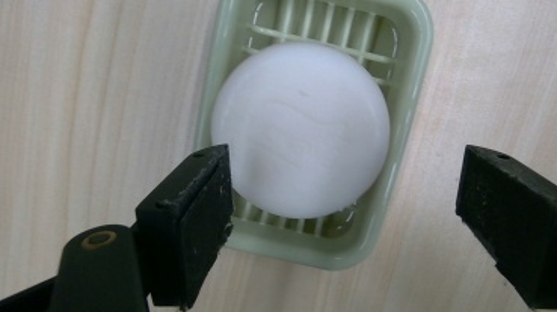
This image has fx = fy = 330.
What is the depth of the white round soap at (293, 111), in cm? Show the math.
Real size ≈ 6.2 cm
Edges: (264, 50), (340, 208)
Size in pixels = √((340 - 264)² + (208 - 50)²) = 175 px
Distance from the camera = focal length × real size / size in pixels = 330 × 6.2 / 175 = 11.7 cm
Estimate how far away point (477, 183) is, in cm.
8.9
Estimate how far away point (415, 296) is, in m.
0.182
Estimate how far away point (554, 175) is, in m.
0.168
